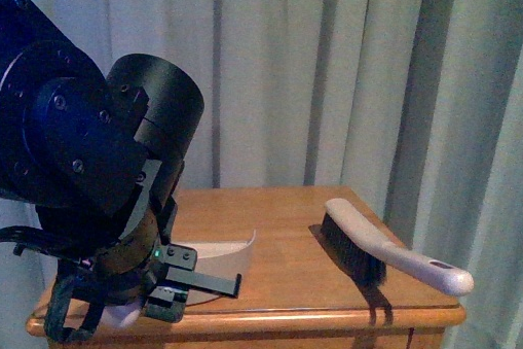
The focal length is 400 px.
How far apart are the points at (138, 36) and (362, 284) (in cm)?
53.1
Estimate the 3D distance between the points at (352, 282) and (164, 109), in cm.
37.0
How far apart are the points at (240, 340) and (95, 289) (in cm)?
29.1
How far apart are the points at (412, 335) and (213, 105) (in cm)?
49.5
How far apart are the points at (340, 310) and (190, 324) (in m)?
0.171
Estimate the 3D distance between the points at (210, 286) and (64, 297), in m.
0.129
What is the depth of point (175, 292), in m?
0.303
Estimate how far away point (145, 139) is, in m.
0.211
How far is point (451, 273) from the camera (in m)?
0.338
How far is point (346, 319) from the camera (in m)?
0.458
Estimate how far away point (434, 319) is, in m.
0.456
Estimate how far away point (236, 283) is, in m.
0.301
